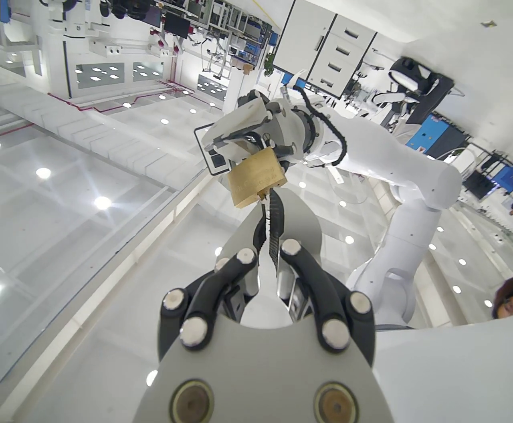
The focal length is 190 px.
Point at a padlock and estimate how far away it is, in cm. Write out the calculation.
Pixel: (257, 176)
Endpoints: (230, 190), (280, 165)
Size in pixels = sqrt((280 - 230)^2 + (190 - 165)^2) = 56 px
Real size ≈ 4.5 cm
Distance = focal length * real size / size in pixels = 190 * 4.5 / 56 = 15.3 cm
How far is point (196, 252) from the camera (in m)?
3.303
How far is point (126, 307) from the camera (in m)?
2.442
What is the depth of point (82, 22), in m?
2.437
